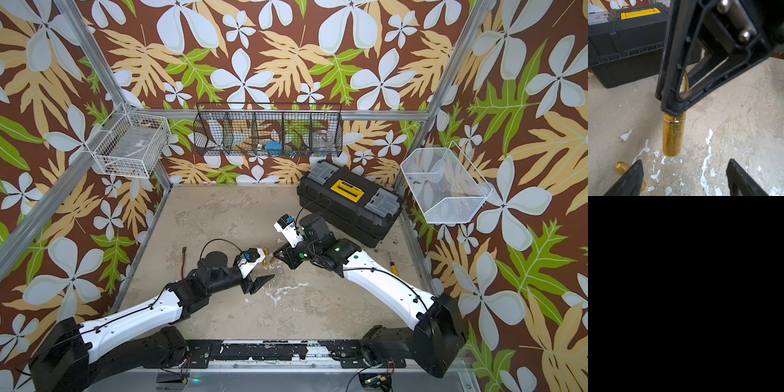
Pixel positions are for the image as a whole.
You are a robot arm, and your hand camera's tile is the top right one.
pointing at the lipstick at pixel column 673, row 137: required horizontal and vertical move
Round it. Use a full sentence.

The lateral and vertical move bringing the gripper in line with the lipstick at pixel column 673, row 137 is 1 cm left and 2 cm up.

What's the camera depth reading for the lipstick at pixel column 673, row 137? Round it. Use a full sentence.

Seen from the camera, the lipstick at pixel column 673, row 137 lies at a depth of 10 cm.

